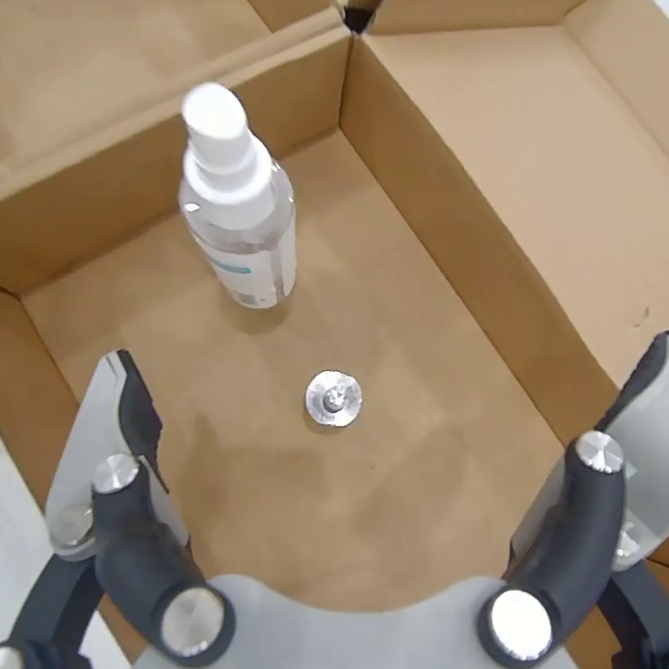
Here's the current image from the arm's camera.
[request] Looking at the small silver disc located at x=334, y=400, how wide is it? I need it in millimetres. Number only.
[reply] 31
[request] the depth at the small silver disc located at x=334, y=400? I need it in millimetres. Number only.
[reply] 233
